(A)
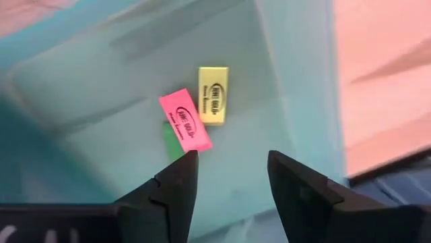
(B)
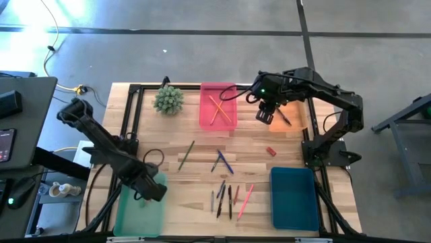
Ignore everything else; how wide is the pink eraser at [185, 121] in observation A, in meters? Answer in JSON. {"value_m": 0.022}
